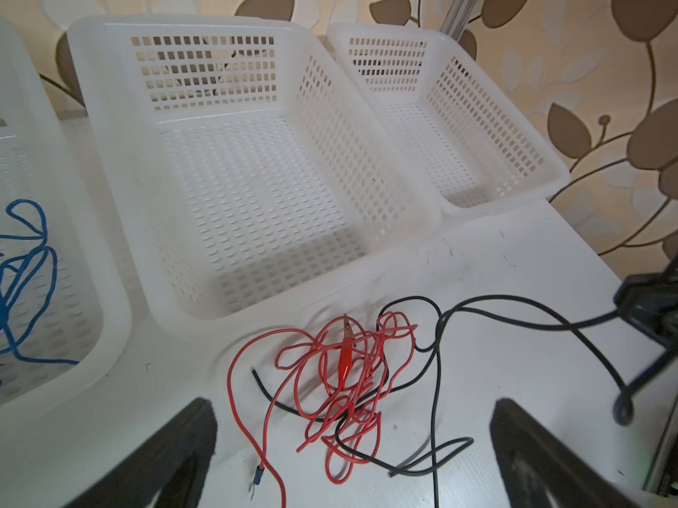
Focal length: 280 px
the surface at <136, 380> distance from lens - 25.5 cm
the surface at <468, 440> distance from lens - 29.3 cm
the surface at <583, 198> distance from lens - 53.5 cm
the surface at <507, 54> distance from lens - 56.4 cm
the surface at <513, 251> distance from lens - 44.1 cm
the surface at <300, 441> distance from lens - 26.1 cm
